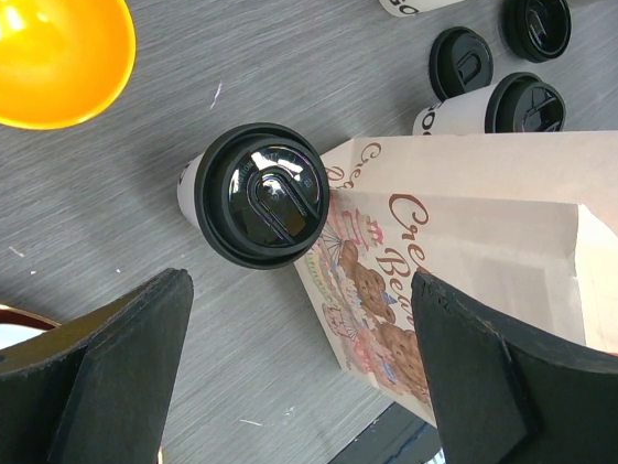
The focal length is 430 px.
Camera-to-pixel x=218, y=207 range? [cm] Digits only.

23.9

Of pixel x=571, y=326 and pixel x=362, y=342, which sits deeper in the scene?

pixel x=362, y=342

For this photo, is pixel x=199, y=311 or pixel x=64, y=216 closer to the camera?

pixel x=64, y=216

